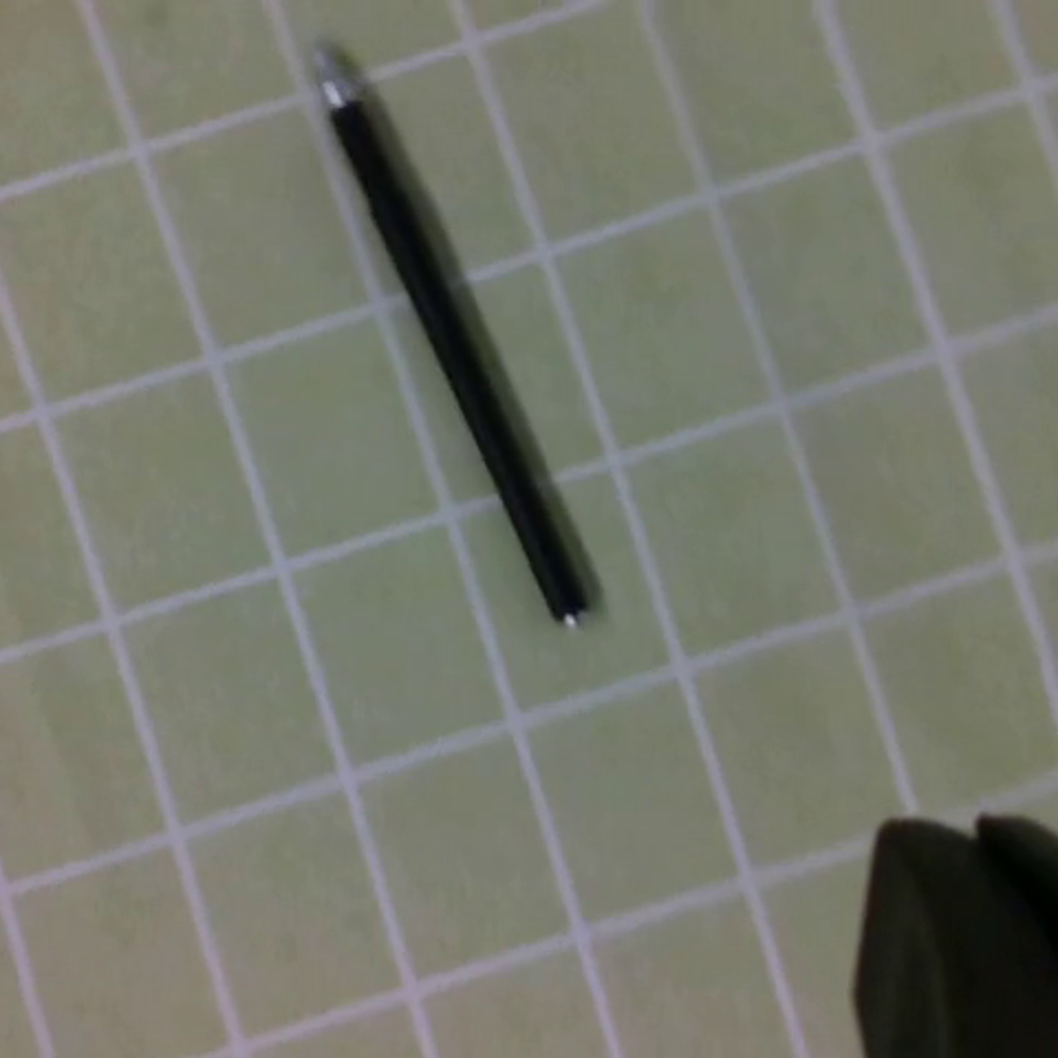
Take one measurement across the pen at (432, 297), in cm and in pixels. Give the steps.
Actual size ≈ 13.3 cm
Endpoints: (321, 45), (576, 623)
Size in pixels = √((576 − 321)² + (623 − 45)²) = 632 px
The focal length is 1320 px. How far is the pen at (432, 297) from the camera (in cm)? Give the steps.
Distance = focal length × actual size / size in pixels = 1320 × 13.3 / 632 = 27.8 cm
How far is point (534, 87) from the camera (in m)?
0.282
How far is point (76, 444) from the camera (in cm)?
27.8
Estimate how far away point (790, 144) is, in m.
0.285
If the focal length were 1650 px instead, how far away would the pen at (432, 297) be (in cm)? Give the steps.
Distance = focal length × actual size / size in pixels = 1650 × 13.3 / 632 = 34.7 cm
